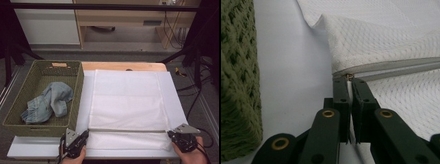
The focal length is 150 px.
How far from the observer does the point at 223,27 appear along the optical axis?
0.066 m

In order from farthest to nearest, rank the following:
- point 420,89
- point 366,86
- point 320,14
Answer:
point 320,14 > point 420,89 > point 366,86

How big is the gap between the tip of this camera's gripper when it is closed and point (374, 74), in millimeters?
44

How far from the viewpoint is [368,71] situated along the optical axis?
0.133 m

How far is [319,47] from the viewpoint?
17.5cm

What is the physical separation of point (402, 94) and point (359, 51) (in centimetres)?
6.6

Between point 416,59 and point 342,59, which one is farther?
point 416,59

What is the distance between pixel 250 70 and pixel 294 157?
73 mm

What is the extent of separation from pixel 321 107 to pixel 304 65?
5.2 cm

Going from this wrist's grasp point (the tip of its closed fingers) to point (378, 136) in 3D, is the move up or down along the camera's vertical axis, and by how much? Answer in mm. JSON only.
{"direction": "down", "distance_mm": 18}

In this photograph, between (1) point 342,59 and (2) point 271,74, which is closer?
(1) point 342,59

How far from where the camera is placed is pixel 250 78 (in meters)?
0.092

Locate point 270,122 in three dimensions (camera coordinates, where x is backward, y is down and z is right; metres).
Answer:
(-0.110, 0.030, -0.045)

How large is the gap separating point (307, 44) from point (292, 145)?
13.9cm

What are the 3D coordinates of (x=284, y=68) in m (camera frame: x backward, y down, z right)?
(-0.145, -0.013, -0.045)

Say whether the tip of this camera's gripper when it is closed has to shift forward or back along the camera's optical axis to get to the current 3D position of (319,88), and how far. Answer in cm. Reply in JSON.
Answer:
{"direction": "forward", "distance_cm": 2.4}

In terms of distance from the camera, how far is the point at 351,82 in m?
0.102

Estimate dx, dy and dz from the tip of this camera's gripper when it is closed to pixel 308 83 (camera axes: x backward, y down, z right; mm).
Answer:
(-26, -6, -32)

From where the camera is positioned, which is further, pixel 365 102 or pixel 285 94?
pixel 285 94

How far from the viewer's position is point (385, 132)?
59 mm

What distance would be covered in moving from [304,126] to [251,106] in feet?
0.135

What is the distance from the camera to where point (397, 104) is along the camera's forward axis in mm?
142

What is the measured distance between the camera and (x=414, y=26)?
25.9 centimetres

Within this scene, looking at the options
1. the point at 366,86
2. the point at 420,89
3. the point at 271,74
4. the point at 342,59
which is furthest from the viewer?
the point at 420,89

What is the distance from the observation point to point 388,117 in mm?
68

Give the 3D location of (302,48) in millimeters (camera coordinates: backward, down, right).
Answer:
(-169, -38, -31)

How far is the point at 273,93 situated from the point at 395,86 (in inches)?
4.73
